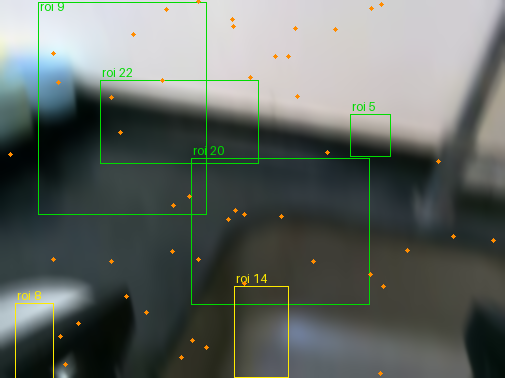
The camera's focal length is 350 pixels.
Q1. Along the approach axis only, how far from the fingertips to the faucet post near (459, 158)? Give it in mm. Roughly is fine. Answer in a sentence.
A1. Measured along the approach axis, the fingertips are short of the faucet post near (459, 158) by 258 mm.

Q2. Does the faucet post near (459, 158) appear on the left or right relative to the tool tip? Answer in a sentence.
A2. To line up with the faucet post near (459, 158), the gripper must shift right.

